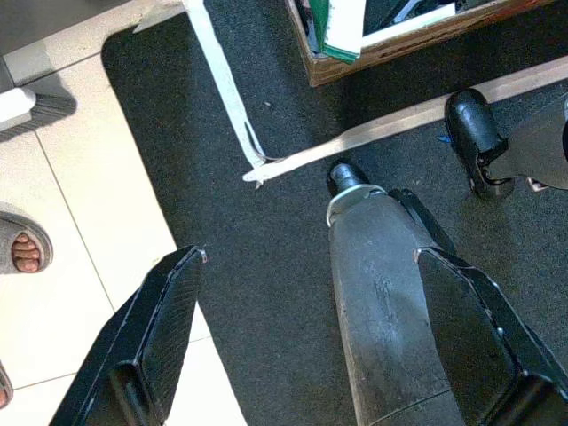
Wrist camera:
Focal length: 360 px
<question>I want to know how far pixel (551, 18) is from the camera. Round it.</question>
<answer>~53cm.</answer>
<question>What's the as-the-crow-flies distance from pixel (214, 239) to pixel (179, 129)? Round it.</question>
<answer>~20cm.</answer>
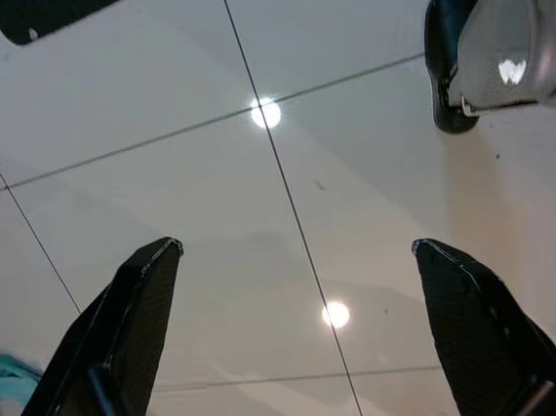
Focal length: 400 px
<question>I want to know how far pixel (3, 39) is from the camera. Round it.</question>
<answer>~68cm.</answer>
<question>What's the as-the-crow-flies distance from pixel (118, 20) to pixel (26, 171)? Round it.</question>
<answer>~38cm.</answer>
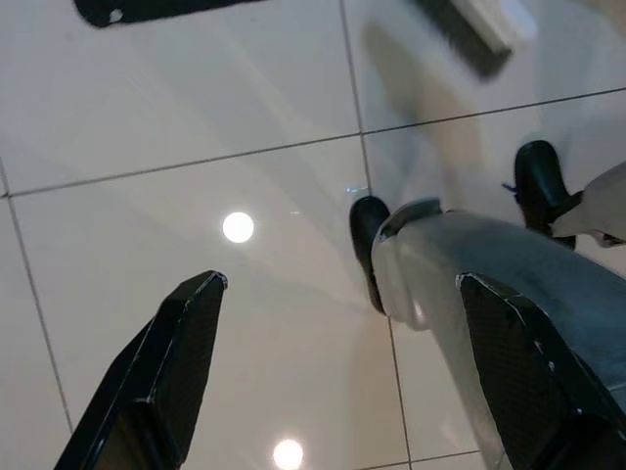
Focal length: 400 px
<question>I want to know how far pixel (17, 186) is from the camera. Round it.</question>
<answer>~61cm.</answer>
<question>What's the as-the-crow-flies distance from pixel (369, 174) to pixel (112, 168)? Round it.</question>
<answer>~39cm.</answer>
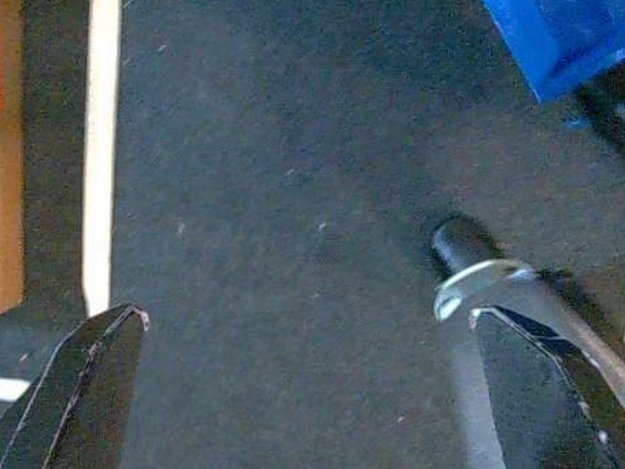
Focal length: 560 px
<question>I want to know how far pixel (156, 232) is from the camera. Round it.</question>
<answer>~68cm.</answer>
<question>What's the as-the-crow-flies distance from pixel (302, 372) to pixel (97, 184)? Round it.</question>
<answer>~34cm.</answer>
